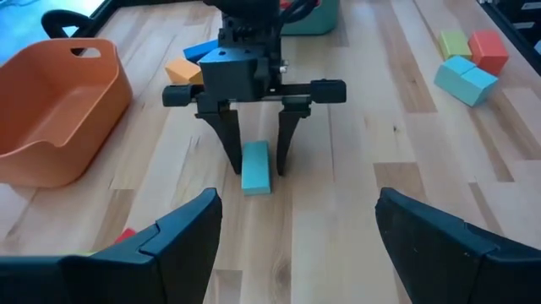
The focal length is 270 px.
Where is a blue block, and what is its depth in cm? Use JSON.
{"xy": [255, 166], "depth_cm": 29.8}
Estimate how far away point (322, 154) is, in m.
0.318
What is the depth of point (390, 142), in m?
0.319
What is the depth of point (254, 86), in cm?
22.3
